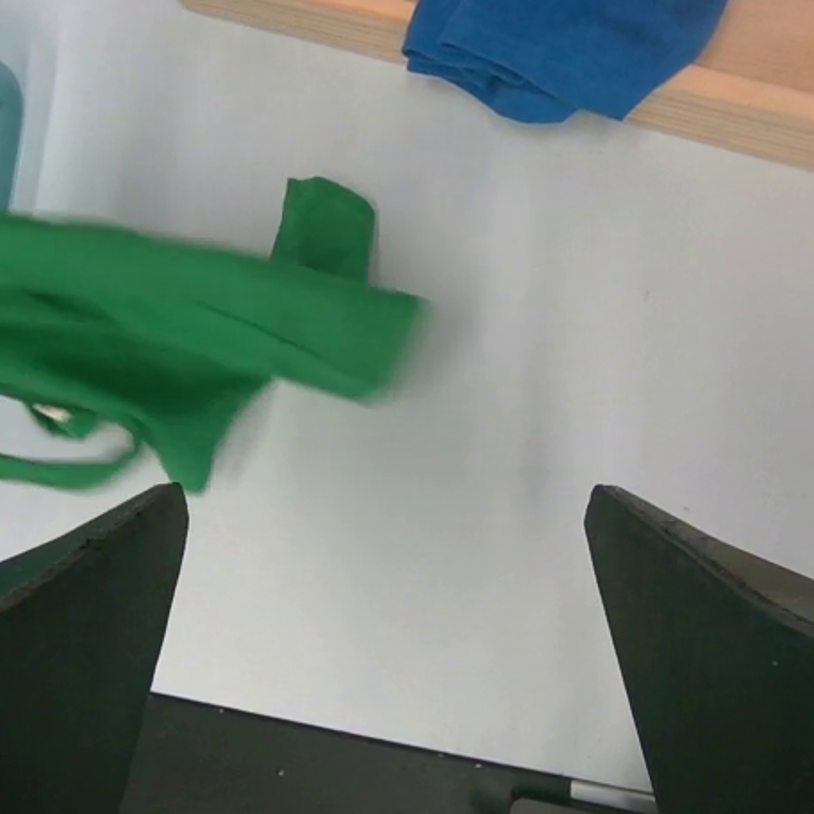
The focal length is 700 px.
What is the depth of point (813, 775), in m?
0.07
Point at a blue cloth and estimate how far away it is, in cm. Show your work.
Location: (543, 50)
Edges: (406, 51), (700, 51)
Size in pixels = 700 - 406 = 294 px
True size ≈ 16.4 cm
Distance from the camera = focal length * true size / size in pixels = 700 * 16.4 / 294 = 39.0 cm
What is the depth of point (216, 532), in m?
0.49
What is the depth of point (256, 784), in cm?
46.1
